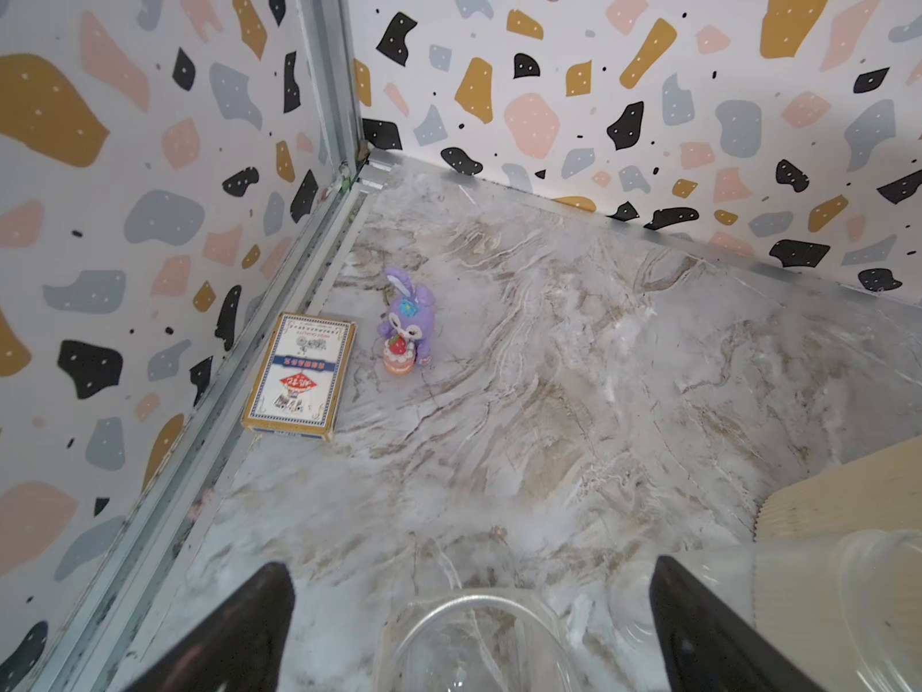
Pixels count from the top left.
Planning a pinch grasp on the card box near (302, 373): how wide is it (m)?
0.059 meters
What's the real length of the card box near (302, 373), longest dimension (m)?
0.088 meters
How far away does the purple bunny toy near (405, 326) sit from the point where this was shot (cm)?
29.1 centimeters
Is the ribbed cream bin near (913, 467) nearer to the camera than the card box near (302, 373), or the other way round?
the ribbed cream bin
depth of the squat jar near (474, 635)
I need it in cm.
24.5 centimeters
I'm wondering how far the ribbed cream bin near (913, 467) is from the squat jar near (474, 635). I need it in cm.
25.6 centimeters
